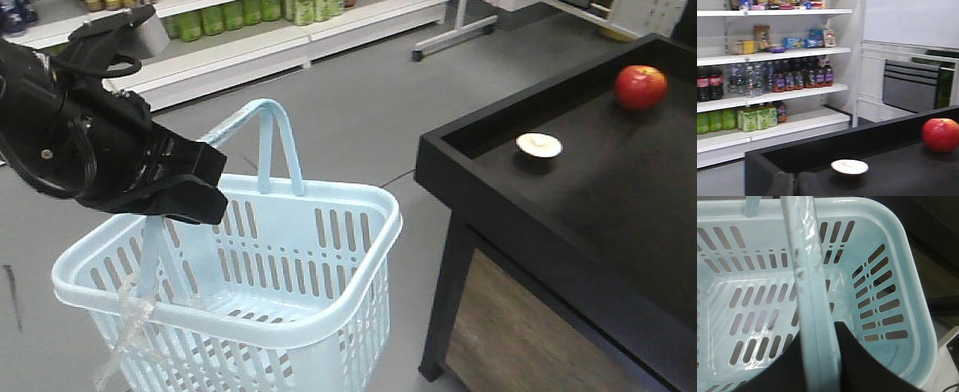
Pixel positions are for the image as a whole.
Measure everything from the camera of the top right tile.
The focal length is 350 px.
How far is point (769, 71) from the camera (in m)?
2.763
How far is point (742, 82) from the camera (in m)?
2.686
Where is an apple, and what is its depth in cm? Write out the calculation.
Position in the image: (942, 134)
Edge pixels: (941, 118), (941, 152)
Apparent span = 152 − 118 = 34 px
Actual span ≈ 8.7 cm
Depth = focal length × actual span / apparent span = 350 × 8.7 / 34 = 89.6 cm
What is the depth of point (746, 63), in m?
2.625
